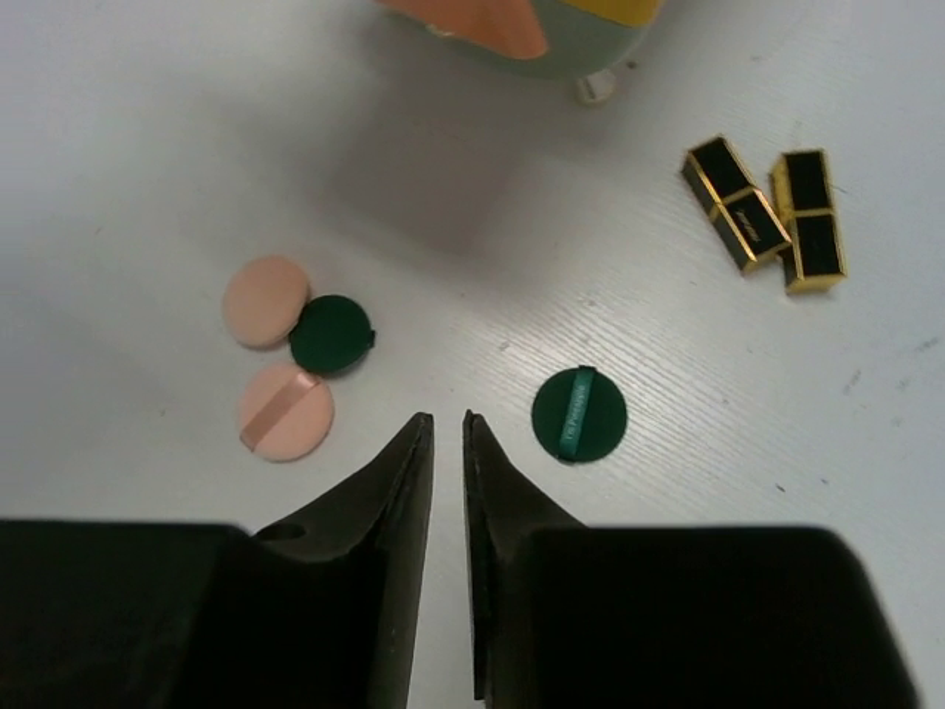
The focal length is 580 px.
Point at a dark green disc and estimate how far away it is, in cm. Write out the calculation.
Pixel: (579, 414)
Endpoints: (532, 414), (625, 414)
Span in the image = 625 − 532 = 93 px
True span ≈ 5.1 cm
Distance = focal length × true span / span in the image = 580 × 5.1 / 93 = 31.8 cm
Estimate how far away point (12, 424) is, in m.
0.380
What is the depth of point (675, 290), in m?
0.329
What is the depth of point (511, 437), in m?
0.326
